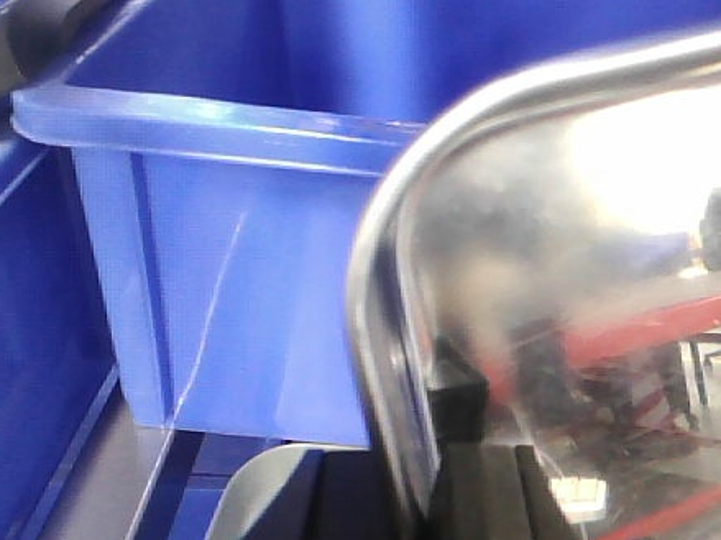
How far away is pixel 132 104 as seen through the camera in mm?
293

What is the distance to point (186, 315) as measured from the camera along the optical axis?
356 mm

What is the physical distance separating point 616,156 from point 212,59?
0.385 m

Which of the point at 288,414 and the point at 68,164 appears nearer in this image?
the point at 68,164

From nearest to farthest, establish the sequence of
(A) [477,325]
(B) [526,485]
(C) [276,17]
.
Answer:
1. (B) [526,485]
2. (A) [477,325]
3. (C) [276,17]

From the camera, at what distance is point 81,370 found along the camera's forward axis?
379 mm

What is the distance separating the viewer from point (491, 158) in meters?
0.113

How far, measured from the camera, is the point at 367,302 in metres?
0.108

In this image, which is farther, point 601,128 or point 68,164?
point 68,164

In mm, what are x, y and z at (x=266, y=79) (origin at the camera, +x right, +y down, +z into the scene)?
(-66, -134, 577)

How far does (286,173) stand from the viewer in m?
0.302

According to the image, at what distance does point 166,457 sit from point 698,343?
29.0 centimetres

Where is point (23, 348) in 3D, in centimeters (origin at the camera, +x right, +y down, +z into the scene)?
(-13.2, 3.1, 33.0)

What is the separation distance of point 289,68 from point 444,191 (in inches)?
21.40

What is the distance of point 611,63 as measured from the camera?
0.369 feet

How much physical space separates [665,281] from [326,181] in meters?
0.188

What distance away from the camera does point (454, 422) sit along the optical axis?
119 mm

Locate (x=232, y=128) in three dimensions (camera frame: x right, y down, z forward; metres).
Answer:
(-0.044, -0.049, 0.282)

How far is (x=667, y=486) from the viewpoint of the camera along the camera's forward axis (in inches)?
5.55

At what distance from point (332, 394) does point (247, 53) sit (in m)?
0.260

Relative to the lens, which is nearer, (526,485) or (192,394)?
(526,485)

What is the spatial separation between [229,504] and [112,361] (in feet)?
0.313

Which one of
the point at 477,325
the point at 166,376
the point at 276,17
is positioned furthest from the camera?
the point at 276,17
